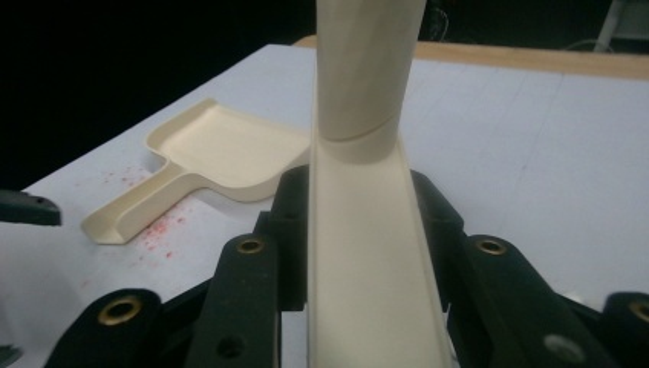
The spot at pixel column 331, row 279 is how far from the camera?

roughly 71 mm

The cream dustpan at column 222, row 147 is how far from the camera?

roughly 321 mm

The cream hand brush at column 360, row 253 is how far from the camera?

roughly 75 mm

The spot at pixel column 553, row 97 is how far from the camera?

roughly 291 mm

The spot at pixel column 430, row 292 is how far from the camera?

roughly 68 mm

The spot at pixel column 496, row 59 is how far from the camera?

roughly 388 mm

